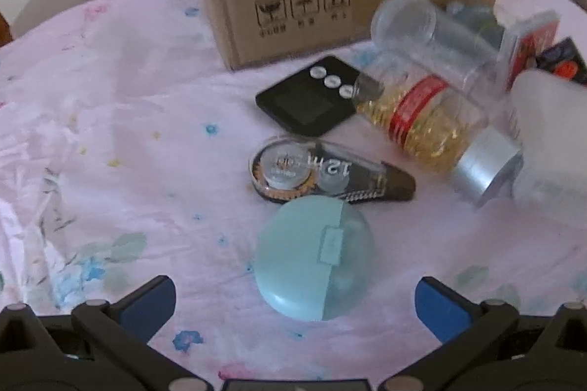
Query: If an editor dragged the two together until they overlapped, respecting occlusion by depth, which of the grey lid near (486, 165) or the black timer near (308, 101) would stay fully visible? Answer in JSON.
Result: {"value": "the grey lid"}
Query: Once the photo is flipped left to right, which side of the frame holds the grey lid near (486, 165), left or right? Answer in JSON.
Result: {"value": "left"}
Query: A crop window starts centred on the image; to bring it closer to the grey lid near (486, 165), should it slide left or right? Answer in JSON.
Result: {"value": "right"}
